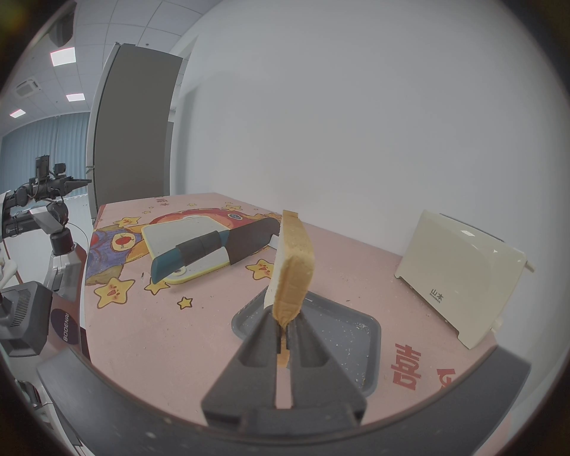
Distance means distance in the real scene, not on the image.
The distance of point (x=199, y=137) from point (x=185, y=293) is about 1.077 m.
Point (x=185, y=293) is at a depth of 0.174 m.
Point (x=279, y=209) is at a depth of 0.618 m.
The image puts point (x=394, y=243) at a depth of 0.405 m.
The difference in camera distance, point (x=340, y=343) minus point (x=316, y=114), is -0.315 m.
